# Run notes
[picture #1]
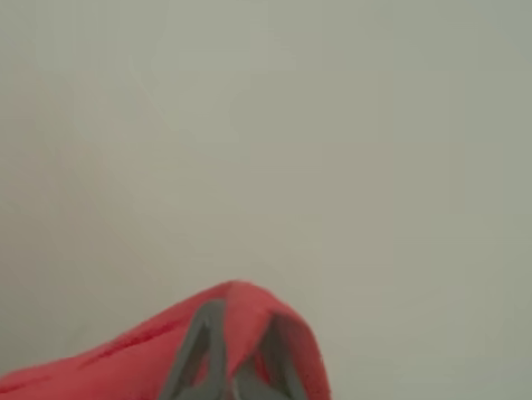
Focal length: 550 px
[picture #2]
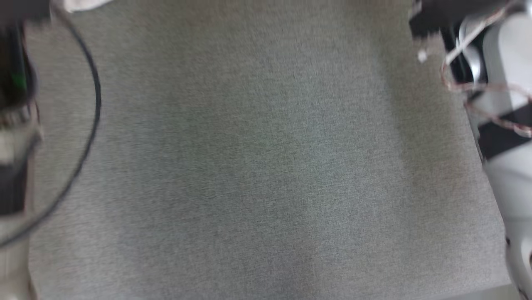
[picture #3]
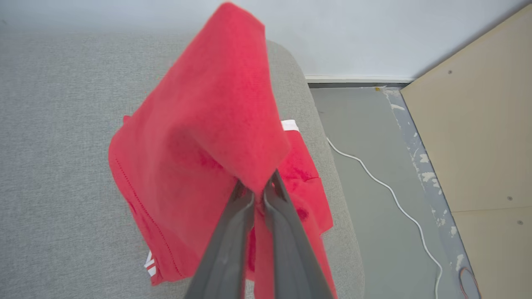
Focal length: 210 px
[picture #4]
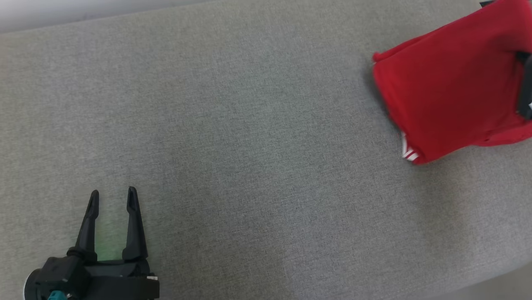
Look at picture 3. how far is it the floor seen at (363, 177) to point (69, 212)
Just about 76.4 cm.
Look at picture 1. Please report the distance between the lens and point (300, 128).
31.5 cm, roughly.
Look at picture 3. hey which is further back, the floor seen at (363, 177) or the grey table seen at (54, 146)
the floor
